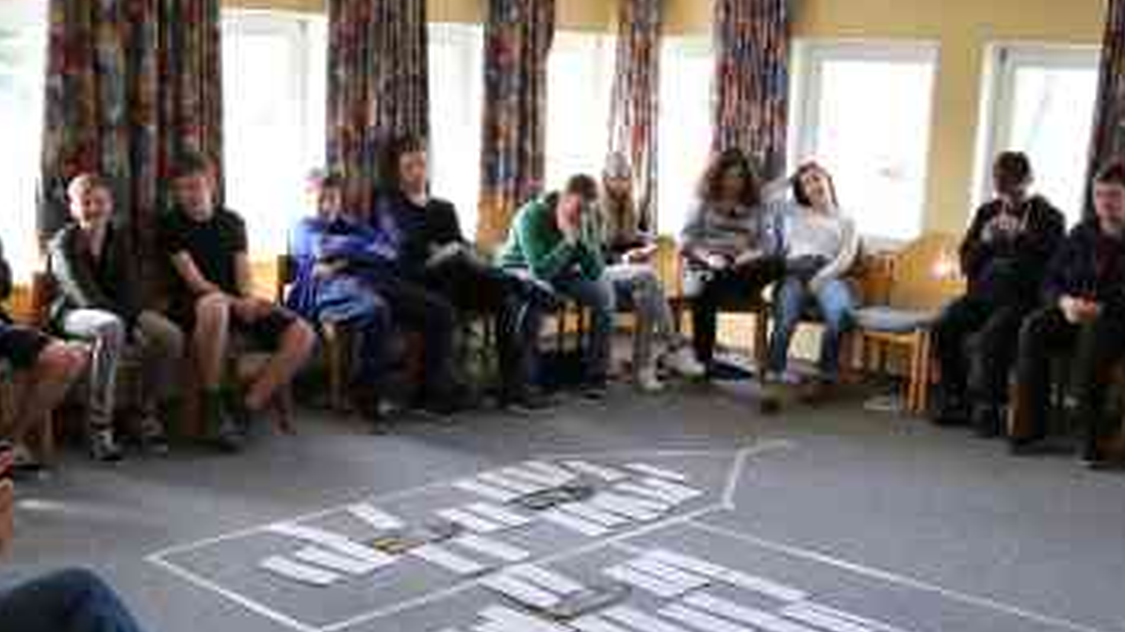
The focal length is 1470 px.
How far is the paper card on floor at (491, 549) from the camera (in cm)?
499.6
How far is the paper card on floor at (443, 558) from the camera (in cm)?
485.9
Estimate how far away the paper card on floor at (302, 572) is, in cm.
468.0
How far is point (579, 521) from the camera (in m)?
5.352
